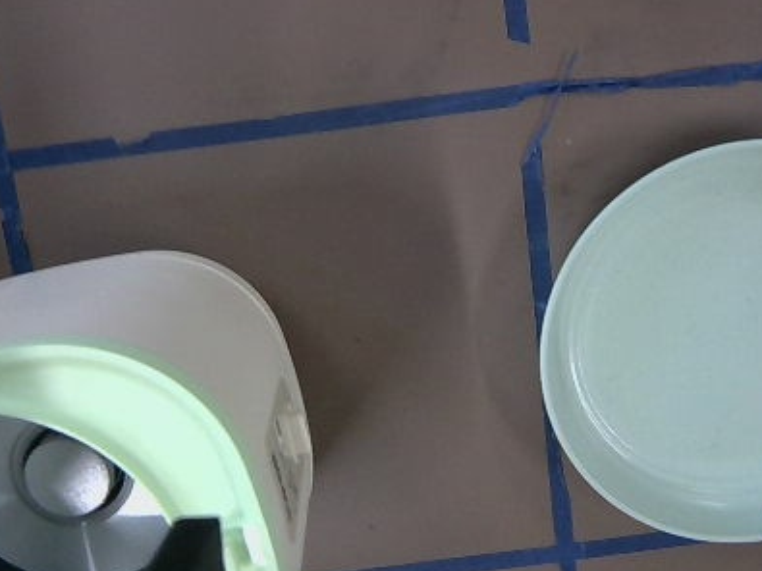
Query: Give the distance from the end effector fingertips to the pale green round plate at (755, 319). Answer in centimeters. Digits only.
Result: 30.8
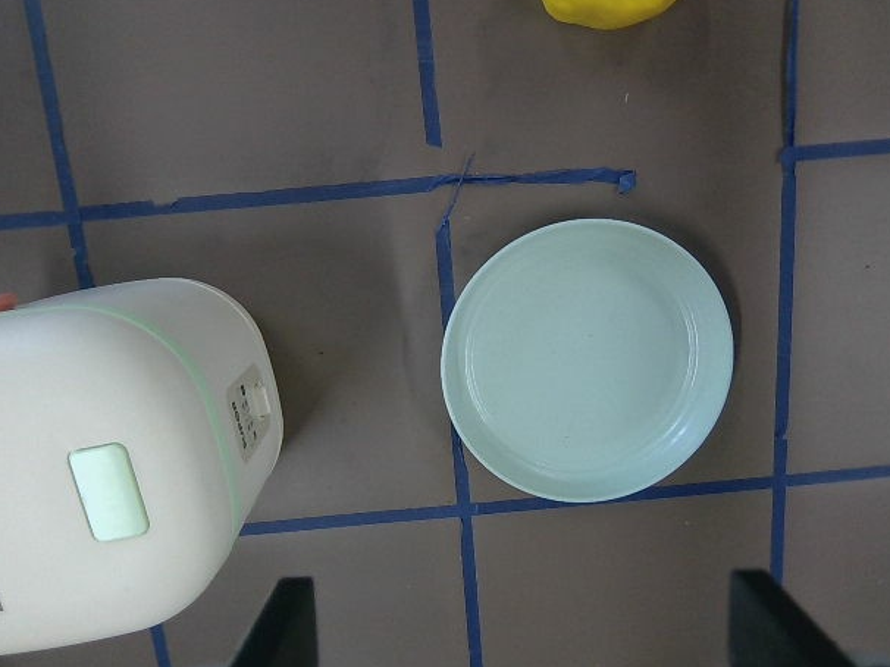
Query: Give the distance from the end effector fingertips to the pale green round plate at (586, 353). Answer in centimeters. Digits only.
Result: 32.9
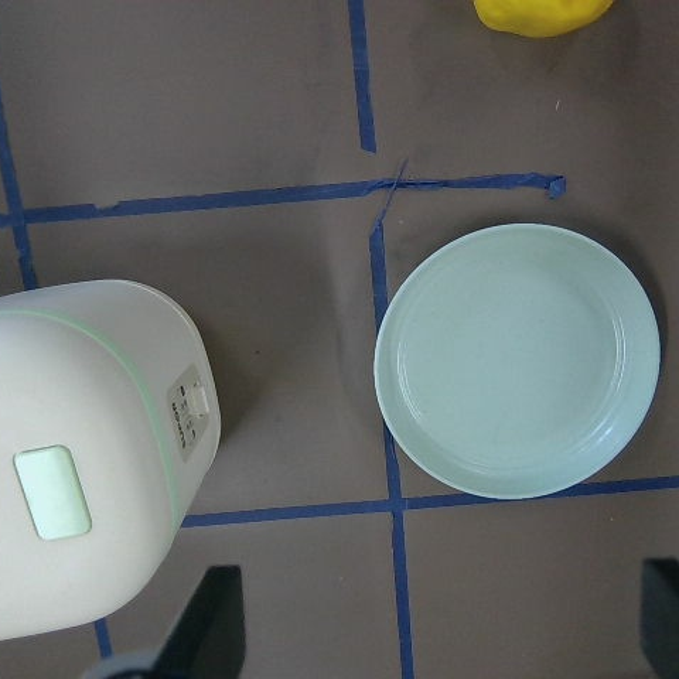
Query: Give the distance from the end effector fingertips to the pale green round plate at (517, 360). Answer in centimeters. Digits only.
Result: 32.6
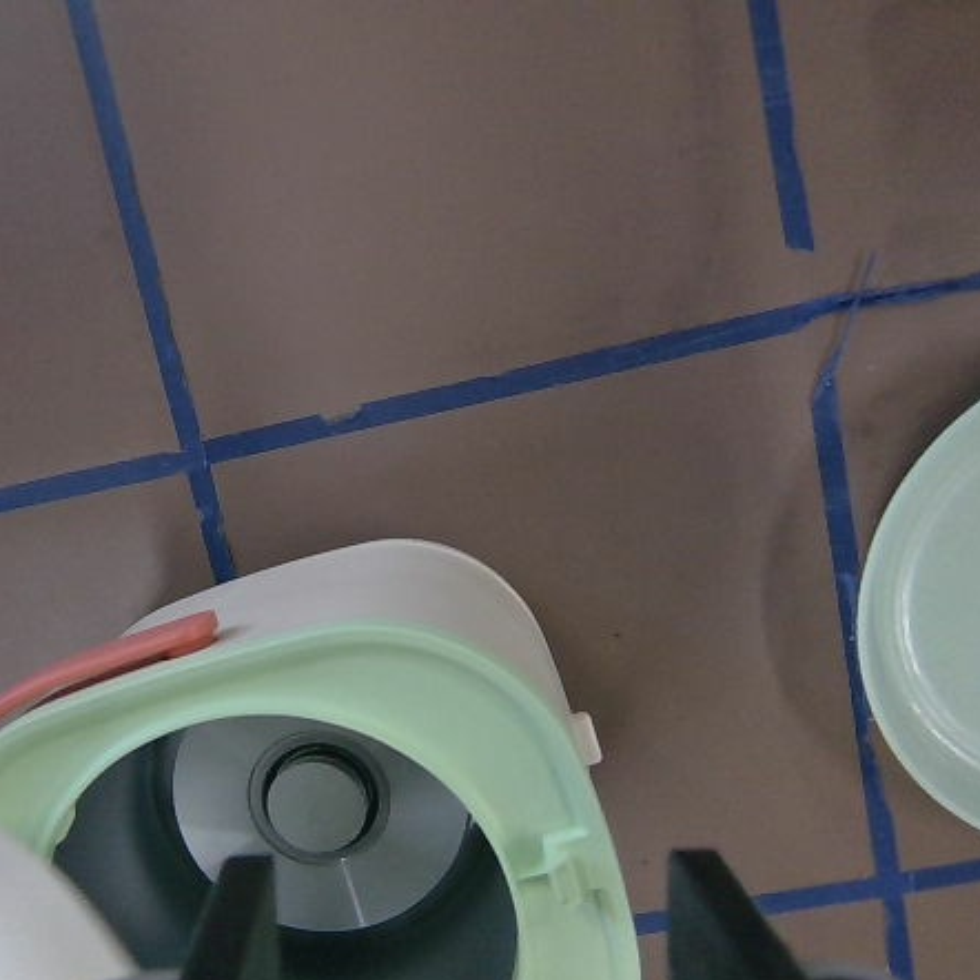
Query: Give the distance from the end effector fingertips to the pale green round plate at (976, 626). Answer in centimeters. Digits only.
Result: 31.5
